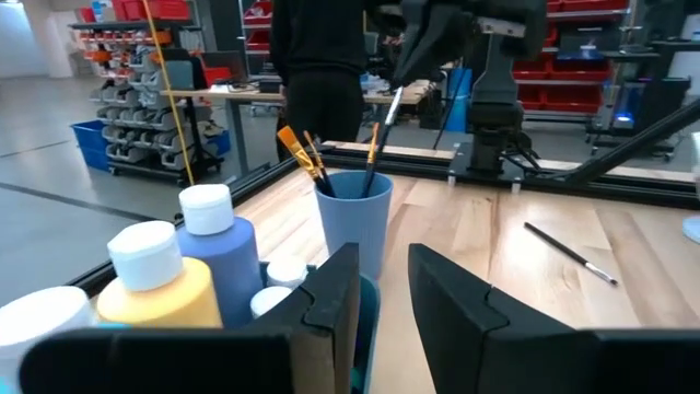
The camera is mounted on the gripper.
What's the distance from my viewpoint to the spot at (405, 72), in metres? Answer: 0.337 m
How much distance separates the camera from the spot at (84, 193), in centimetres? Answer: 288.7 cm
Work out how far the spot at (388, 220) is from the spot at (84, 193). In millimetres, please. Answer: 3277 mm
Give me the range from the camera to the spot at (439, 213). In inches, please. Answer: 21.1 in
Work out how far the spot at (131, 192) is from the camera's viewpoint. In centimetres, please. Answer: 288.7 cm
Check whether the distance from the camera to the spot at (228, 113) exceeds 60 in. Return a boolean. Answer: true
